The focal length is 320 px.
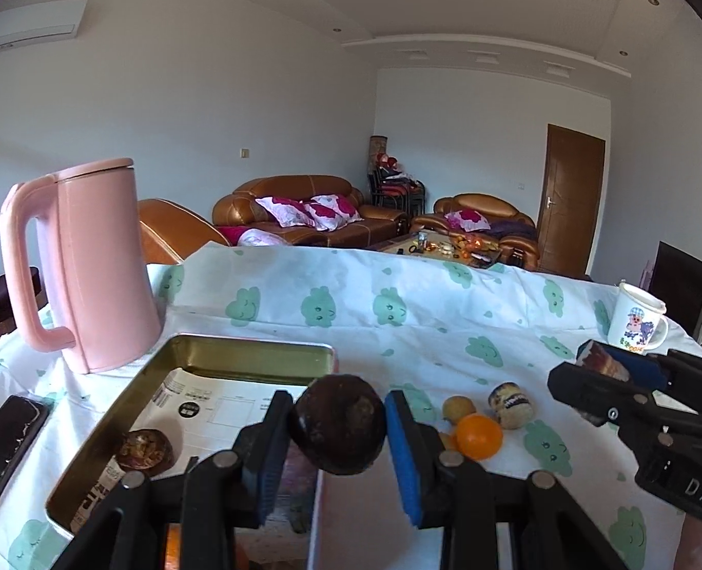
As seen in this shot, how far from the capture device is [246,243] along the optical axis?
4.573 feet

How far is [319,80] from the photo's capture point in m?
3.230

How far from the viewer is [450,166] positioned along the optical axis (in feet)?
13.477

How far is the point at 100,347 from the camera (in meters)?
0.242

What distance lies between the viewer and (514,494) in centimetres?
5.9

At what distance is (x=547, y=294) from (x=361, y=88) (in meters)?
4.550

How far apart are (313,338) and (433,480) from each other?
286mm

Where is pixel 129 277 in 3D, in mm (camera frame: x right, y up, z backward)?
(-229, 15, -267)

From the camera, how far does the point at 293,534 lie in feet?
0.440

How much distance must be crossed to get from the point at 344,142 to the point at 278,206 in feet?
6.556

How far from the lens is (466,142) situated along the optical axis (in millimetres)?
3918

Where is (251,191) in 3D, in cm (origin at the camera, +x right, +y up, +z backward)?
(-87.2, 84.3, -260.9)

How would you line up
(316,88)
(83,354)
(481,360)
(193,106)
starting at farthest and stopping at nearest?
1. (316,88)
2. (193,106)
3. (481,360)
4. (83,354)

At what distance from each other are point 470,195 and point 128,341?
4197 mm

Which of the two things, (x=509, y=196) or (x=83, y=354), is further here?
(x=509, y=196)

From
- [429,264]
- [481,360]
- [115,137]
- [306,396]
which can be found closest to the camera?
[306,396]

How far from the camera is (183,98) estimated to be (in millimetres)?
1961

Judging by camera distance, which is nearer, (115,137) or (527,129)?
(115,137)

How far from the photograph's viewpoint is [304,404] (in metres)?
0.101

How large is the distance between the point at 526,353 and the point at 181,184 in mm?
2605

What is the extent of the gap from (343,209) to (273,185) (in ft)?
2.454

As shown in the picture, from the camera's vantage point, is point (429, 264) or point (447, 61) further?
point (447, 61)

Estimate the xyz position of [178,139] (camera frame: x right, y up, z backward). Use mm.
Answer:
(-1352, 1216, -2048)
